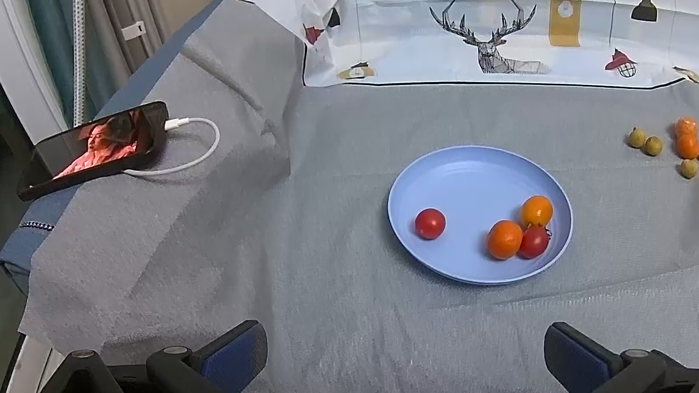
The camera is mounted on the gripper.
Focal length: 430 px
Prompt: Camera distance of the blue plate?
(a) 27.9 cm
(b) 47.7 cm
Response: b

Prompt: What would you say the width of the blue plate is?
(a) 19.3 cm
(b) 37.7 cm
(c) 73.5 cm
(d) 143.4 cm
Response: a

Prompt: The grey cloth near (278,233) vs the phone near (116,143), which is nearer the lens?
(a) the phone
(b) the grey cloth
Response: a

